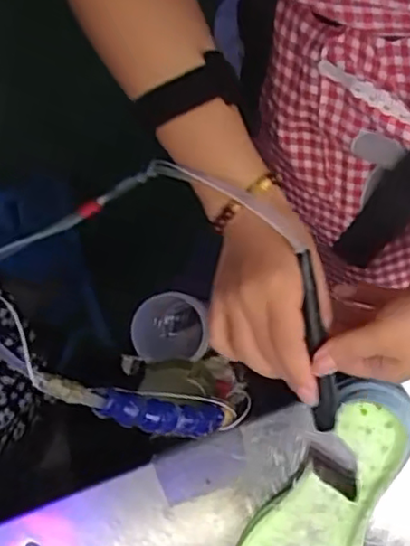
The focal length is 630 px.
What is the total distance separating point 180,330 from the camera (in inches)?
28.52

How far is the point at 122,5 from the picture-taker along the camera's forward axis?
0.394m

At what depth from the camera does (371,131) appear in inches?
16.67

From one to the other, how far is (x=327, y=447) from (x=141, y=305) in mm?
256

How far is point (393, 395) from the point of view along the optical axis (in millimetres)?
491

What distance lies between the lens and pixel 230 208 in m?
0.416

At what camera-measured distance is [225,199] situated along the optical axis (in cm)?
41.7

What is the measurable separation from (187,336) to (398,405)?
0.300 m

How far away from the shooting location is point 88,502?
1.921ft

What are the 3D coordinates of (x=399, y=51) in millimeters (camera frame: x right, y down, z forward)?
(123, -139, 396)

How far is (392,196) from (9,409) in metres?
0.633

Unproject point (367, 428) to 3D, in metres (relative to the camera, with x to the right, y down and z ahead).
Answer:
(0.133, 0.128, 0.498)

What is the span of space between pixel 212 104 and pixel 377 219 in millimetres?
144

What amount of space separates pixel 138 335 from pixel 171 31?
293 mm

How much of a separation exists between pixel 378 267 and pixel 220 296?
0.590 feet

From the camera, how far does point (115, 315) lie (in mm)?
1220

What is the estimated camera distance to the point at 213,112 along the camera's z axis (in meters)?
0.418

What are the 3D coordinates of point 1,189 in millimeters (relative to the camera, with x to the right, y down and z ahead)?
(-347, -141, 1162)
